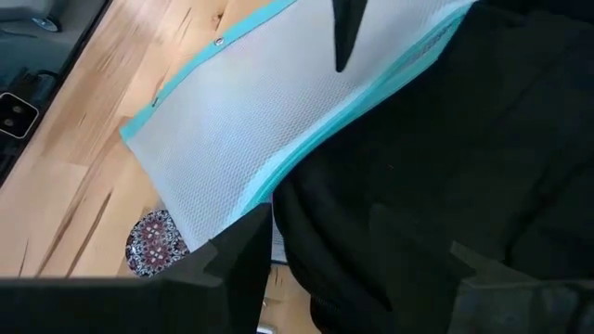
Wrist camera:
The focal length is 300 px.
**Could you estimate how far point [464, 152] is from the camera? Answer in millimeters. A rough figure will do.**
roughly 274 mm

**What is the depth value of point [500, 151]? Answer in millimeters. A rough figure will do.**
roughly 269 mm

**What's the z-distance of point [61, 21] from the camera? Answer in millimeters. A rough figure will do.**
roughly 439 mm

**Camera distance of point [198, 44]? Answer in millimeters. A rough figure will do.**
roughly 401 mm

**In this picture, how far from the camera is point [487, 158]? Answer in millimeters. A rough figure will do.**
roughly 269 mm

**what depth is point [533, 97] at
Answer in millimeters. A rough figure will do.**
roughly 280 mm

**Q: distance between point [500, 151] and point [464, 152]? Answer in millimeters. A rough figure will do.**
roughly 31 mm

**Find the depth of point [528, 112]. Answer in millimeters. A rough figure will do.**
roughly 276 mm

